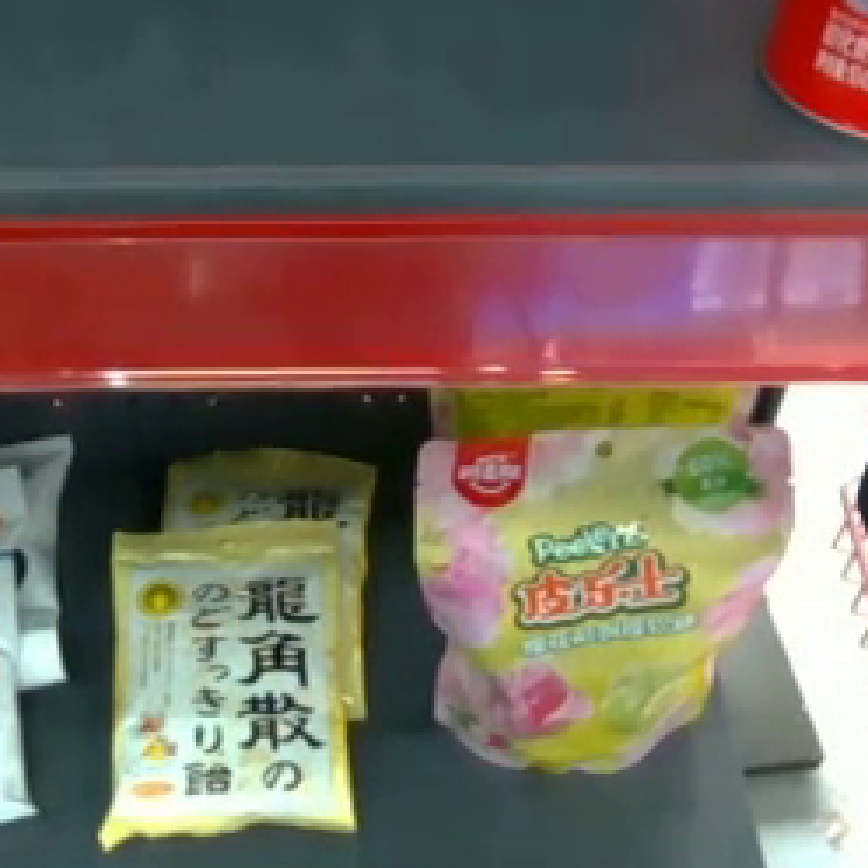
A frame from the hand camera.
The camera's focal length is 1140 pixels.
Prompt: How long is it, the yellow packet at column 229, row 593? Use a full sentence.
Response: At full length, the yellow packet at column 229, row 593 measures close to 17.7 cm.

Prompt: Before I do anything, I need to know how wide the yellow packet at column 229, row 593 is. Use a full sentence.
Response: The real-world width of the yellow packet at column 229, row 593 is close to 12.5 cm.

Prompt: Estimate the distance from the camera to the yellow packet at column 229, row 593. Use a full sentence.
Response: From the viewpoint of this photo, the yellow packet at column 229, row 593 is 67.1 cm away.

